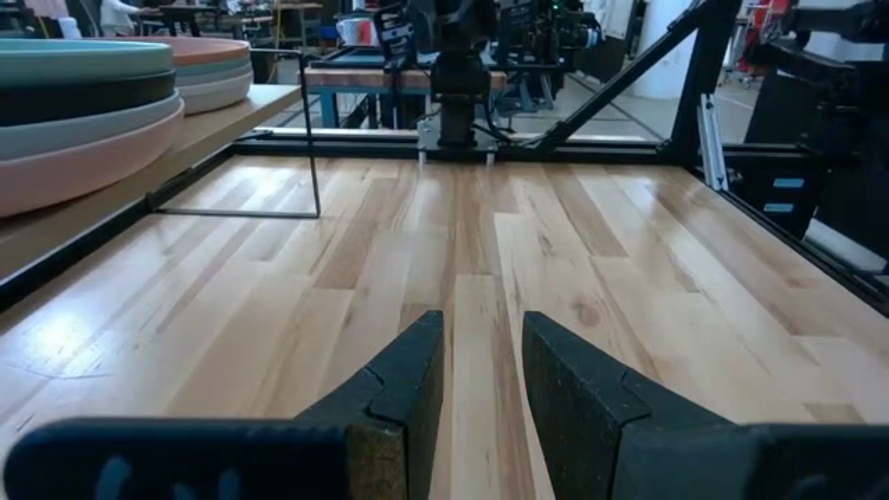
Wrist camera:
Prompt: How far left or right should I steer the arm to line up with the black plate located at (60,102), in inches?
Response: left by 5.9 in

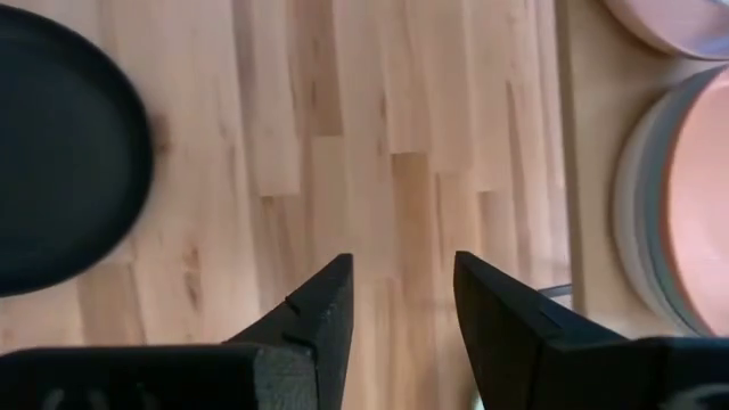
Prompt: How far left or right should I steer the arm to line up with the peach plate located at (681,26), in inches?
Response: right by 8.0 in

